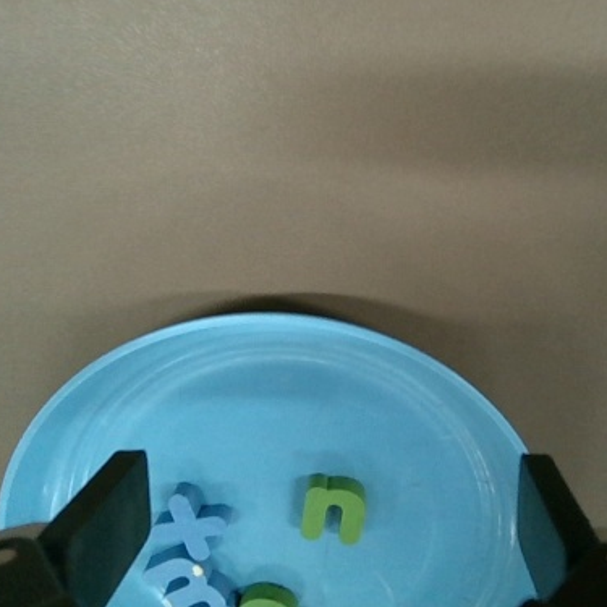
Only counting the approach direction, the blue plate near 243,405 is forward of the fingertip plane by 3 inches.
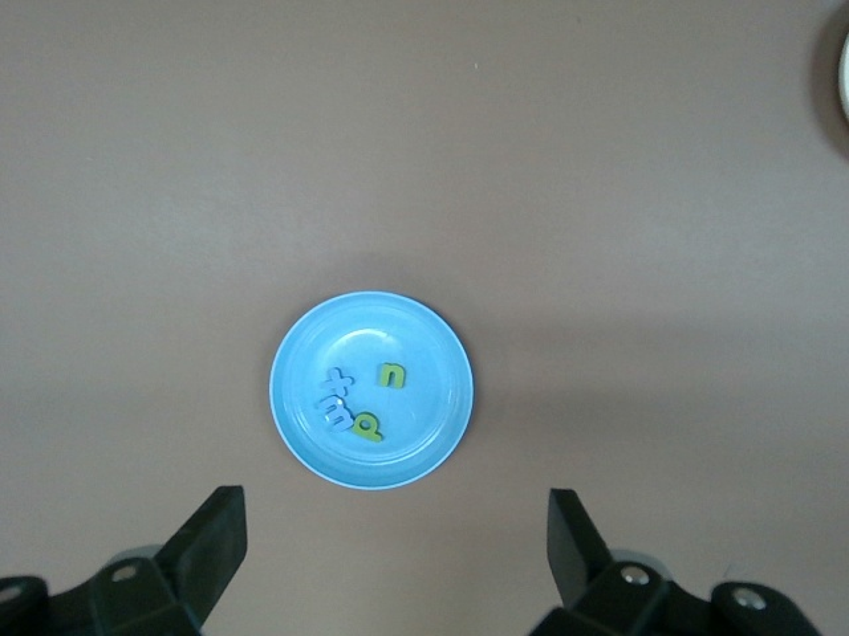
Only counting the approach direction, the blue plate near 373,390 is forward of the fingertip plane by 14 inches.
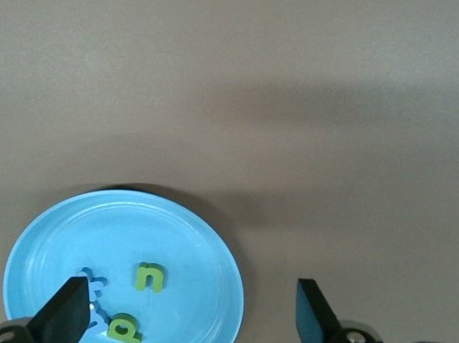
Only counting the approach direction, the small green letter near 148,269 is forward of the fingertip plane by 5 inches.
